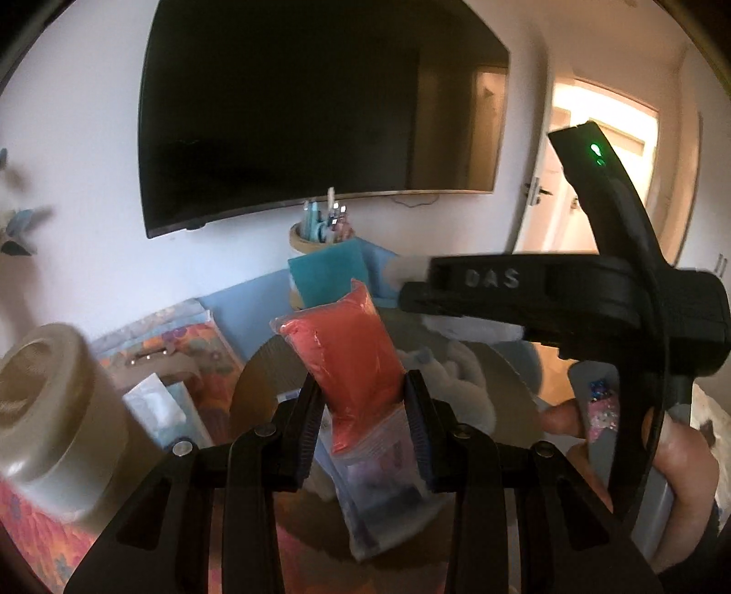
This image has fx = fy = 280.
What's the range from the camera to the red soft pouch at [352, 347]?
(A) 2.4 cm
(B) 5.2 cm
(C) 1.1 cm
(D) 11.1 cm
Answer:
D
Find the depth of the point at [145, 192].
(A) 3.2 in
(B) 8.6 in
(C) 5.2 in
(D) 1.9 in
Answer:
B
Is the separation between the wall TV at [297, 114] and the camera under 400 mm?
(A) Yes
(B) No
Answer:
A
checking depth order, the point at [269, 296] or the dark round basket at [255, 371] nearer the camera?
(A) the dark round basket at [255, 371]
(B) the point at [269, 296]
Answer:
A
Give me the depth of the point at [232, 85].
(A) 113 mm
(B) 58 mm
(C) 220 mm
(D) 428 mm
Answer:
C
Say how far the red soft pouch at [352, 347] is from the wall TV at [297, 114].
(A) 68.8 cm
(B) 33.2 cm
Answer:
B
